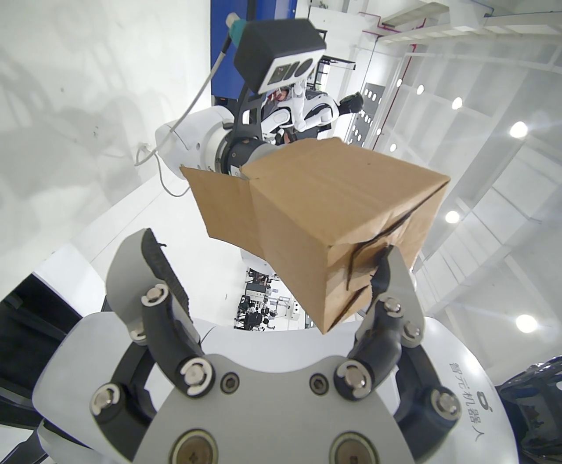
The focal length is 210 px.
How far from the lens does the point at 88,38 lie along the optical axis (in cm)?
19.2

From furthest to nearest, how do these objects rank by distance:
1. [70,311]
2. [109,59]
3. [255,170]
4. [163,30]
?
[70,311] → [163,30] → [109,59] → [255,170]

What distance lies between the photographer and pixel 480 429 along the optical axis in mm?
182

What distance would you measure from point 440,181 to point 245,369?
12.2 cm

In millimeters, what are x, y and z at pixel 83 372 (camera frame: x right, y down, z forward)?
(-242, 172, 246)

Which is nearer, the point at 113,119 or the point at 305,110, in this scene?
the point at 113,119

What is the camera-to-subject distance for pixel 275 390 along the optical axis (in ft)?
0.186

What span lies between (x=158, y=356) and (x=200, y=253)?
2820mm

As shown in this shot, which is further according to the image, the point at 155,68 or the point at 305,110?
the point at 305,110

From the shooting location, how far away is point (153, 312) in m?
0.075

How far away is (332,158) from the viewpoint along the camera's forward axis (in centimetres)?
13.5

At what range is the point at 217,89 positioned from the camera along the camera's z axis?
559 millimetres

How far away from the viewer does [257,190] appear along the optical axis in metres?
0.126

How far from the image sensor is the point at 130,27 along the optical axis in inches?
9.44

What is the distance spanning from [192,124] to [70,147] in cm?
13.0

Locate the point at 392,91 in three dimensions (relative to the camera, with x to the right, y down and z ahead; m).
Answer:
(3.795, -4.674, 6.447)

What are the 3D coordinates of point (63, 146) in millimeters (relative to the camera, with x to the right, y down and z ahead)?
(-215, -93, 199)

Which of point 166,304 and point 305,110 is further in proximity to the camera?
point 305,110

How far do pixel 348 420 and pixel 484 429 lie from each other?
0.923 feet

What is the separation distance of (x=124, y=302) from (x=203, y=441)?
0.057 meters

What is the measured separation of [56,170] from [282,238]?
0.247 metres

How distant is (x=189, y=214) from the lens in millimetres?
2143

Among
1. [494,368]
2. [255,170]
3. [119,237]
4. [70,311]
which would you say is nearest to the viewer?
[255,170]
